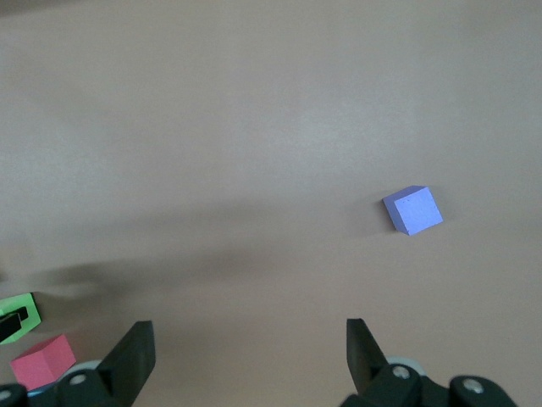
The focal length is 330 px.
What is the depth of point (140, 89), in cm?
55.6
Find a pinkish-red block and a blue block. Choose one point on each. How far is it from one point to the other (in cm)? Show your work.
Pinkish-red block: at (38, 368), depth ≈ 54.7 cm
Blue block: at (412, 209), depth ≈ 51.0 cm
Offset across the image ≈ 66.9 cm
Depth offset = 54.7 - 51.0 = 3.7 cm
Distance = sqrt(offset across the image^2 + depth offset^2) = sqrt(66.9^2 + 3.7^2) = 67.0 cm
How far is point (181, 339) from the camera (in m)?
0.607
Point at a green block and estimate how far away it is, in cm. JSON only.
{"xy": [10, 304], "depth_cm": 55.9}
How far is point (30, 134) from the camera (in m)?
0.569
